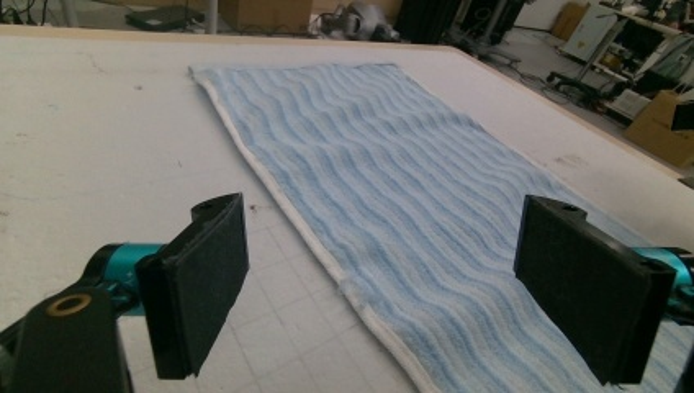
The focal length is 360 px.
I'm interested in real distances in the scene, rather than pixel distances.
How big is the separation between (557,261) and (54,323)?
97mm

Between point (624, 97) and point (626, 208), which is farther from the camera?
point (624, 97)

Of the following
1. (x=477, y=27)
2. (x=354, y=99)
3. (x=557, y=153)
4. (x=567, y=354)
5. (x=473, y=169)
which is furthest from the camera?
(x=477, y=27)

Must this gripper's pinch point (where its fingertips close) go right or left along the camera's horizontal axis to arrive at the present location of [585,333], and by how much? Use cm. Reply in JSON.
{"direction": "right", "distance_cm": 4.0}

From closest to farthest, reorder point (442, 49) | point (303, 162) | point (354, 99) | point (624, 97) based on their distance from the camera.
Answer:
point (303, 162) < point (354, 99) < point (442, 49) < point (624, 97)

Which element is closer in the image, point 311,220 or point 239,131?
point 311,220

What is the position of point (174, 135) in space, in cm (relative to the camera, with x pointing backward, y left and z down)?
(-24.3, 11.9, -4.2)

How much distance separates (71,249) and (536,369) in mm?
228

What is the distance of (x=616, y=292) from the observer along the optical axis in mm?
66

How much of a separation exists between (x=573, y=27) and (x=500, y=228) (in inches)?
200.34

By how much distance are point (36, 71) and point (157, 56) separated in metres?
0.09

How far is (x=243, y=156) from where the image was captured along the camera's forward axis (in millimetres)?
245

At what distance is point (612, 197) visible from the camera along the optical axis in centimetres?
34.7

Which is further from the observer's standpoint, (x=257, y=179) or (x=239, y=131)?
(x=239, y=131)

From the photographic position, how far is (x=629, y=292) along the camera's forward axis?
6.3cm

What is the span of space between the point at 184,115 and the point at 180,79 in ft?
0.20

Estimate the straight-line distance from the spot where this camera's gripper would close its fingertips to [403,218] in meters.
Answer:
0.13

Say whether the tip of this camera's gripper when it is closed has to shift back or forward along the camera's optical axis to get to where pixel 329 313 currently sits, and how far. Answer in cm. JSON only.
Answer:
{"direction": "forward", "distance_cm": 5.6}

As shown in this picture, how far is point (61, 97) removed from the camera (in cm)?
24.3

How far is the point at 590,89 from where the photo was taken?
10.083ft

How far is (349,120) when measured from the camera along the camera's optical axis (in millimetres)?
326

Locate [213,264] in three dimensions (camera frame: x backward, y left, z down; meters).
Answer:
(-0.077, 0.029, 0.015)

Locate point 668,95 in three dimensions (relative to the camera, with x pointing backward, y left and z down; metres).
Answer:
(-2.441, -2.222, -0.697)

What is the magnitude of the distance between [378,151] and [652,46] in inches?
159.38

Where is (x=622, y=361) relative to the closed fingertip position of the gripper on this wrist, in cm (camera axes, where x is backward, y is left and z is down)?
(4.8, -4.1, 2.3)

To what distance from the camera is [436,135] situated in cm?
35.1

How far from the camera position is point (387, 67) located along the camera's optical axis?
0.45 meters
